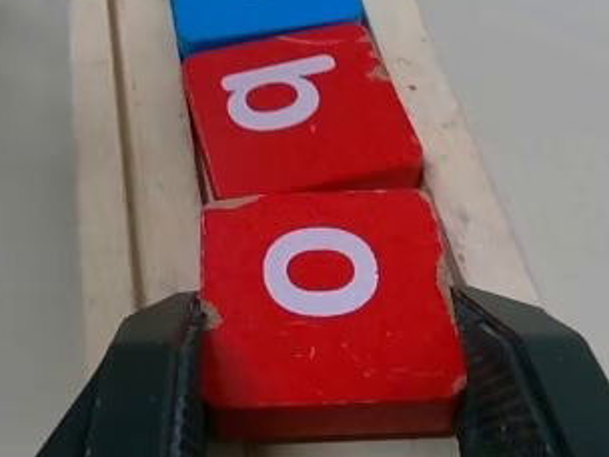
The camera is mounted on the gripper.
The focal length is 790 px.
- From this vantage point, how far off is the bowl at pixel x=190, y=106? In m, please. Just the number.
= no bowl visible
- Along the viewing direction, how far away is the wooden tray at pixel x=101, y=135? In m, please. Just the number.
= 0.128
